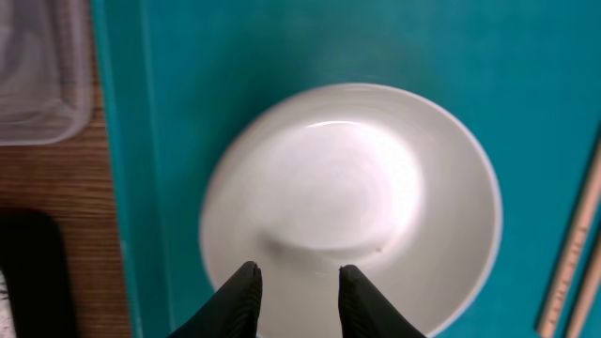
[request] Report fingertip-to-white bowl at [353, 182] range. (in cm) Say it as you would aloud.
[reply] Seven centimetres.
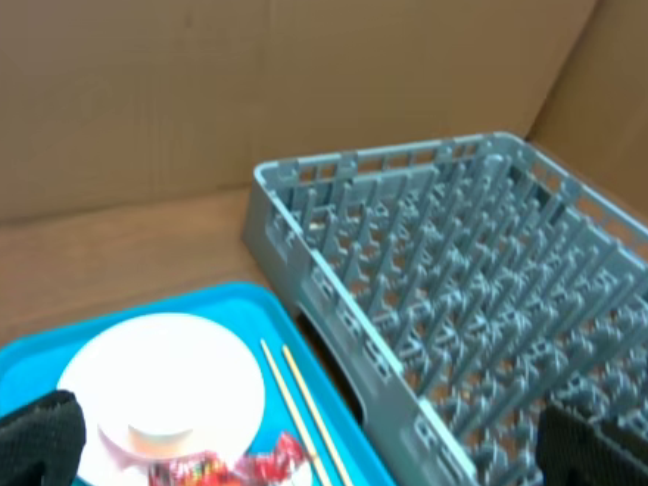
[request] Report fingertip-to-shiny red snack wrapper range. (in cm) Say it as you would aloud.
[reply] Thirty-two centimetres.
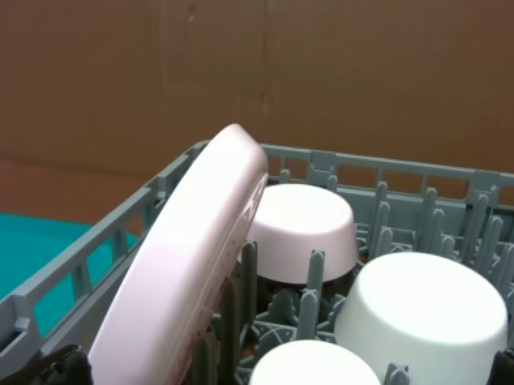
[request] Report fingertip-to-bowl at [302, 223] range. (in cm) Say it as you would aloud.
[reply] Twenty-six centimetres.
